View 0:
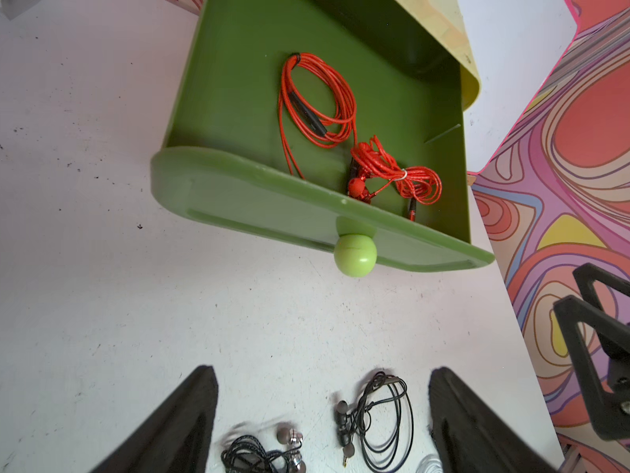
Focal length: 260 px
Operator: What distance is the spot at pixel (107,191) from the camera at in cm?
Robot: About 24.3 cm.
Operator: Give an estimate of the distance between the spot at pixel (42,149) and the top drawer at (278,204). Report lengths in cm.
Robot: About 24.9 cm.
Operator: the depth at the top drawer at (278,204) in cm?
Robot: About 10.6 cm.
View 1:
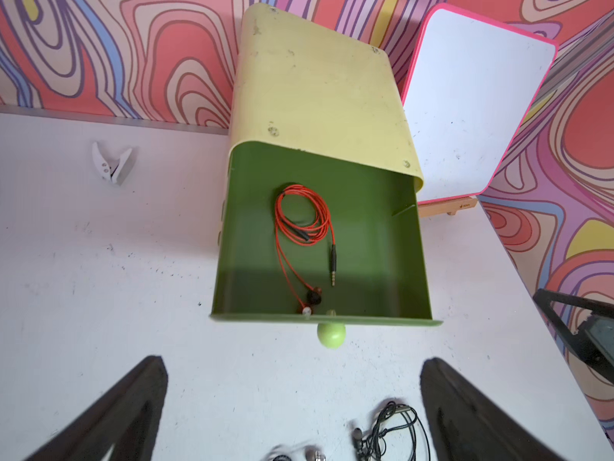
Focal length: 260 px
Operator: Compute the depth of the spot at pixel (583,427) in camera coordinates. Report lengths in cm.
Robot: About 48.7 cm.
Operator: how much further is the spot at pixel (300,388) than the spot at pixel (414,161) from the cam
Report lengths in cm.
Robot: About 8.4 cm.
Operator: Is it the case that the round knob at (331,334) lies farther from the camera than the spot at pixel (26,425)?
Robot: No.
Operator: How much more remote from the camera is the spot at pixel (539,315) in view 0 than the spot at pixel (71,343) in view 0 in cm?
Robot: About 38.6 cm.
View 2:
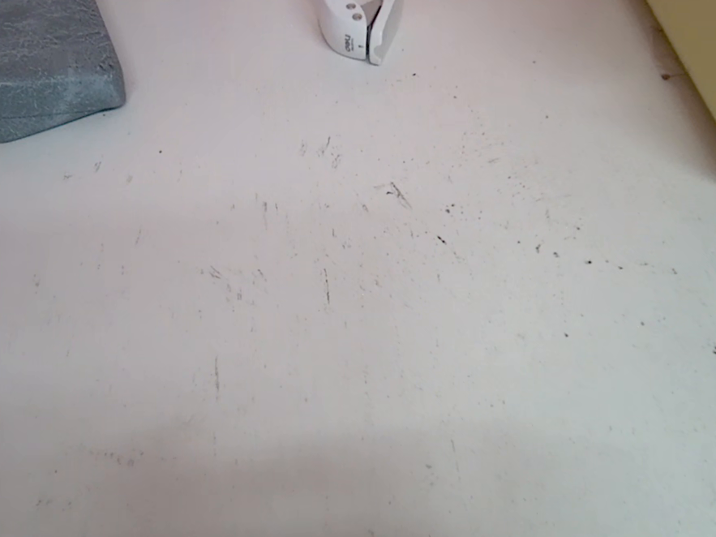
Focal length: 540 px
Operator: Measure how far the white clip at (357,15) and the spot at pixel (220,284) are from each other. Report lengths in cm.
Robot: About 16.3 cm.
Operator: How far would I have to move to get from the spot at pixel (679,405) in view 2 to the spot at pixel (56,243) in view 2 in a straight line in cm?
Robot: About 24.1 cm.
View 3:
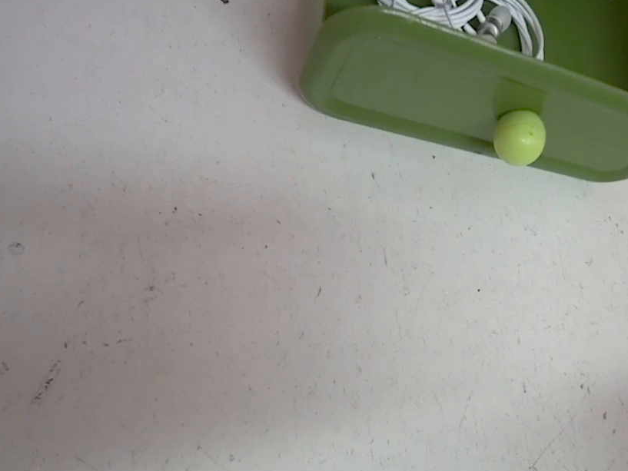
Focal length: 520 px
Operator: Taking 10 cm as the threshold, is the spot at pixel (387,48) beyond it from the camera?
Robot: Yes.
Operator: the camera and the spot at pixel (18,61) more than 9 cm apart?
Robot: Yes.
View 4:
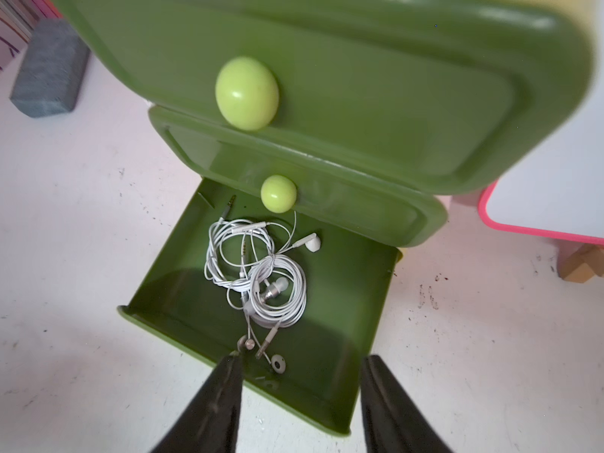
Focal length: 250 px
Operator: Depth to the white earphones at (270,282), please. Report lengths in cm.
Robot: About 25.9 cm.
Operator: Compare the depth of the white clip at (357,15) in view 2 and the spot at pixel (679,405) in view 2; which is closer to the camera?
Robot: The spot at pixel (679,405) in view 2.
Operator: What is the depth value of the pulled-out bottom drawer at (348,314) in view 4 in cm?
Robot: About 24.4 cm.
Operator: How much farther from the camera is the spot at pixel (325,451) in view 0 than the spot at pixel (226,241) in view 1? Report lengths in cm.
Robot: 5.3 cm.
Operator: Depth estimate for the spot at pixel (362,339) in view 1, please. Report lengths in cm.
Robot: About 40.7 cm.
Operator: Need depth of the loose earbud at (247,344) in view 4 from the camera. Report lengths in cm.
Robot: About 23.4 cm.
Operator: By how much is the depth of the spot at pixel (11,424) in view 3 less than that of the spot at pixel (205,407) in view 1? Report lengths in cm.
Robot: 11.6 cm.
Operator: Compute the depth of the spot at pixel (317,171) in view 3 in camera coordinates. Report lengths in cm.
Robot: About 23.6 cm.
